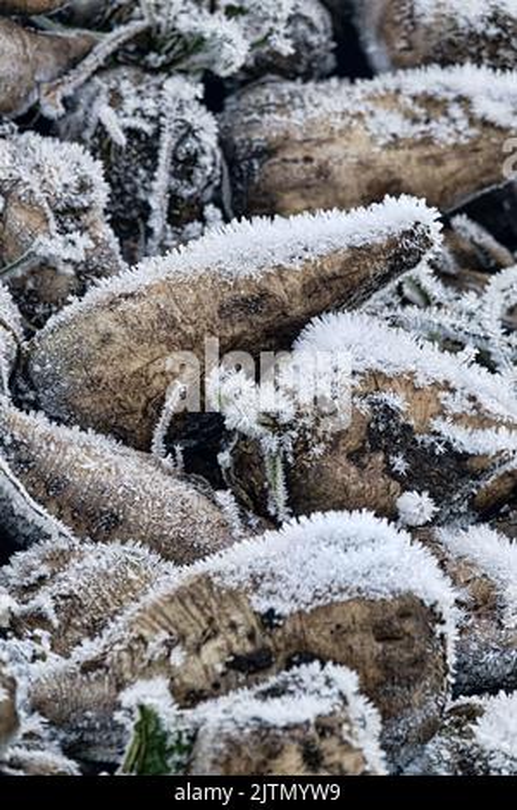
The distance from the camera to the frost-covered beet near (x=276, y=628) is 0.992 meters.
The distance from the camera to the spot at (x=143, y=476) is 1.122 meters.
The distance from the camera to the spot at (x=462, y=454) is 1.142 meters.
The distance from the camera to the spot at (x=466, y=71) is 1.347 meters.
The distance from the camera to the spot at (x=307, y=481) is 1.131 meters.
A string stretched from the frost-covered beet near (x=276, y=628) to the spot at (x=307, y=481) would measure 0.154 meters.
